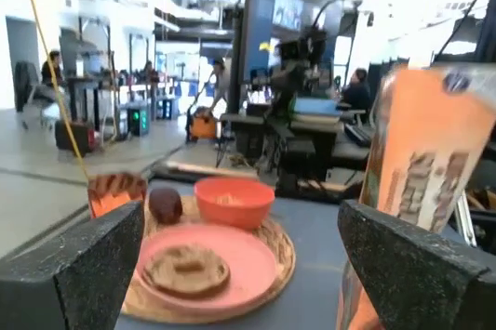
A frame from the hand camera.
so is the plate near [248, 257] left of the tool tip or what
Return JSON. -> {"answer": false}
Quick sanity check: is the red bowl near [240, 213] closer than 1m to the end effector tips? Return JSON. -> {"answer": true}
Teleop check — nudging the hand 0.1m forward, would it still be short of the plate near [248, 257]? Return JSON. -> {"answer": true}
